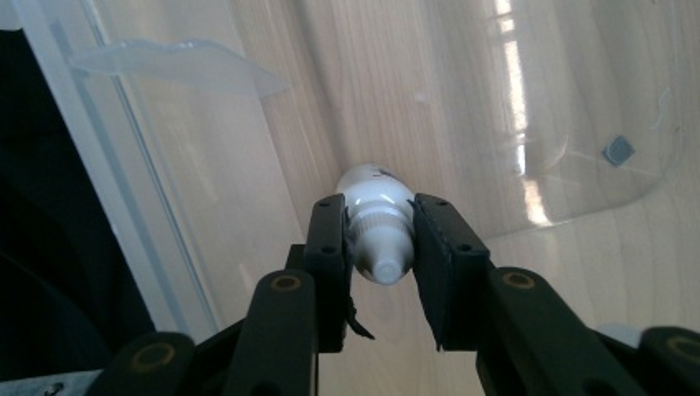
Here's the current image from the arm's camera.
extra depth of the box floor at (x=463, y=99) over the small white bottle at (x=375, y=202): 5.0 centimetres
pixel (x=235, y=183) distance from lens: 16.6 centimetres
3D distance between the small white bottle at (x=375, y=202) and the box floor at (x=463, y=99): 7.9 centimetres
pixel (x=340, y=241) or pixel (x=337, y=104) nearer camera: pixel (x=340, y=241)
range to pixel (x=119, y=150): 16.3 centimetres
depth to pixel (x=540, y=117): 15.6 centimetres
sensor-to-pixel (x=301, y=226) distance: 17.0 centimetres
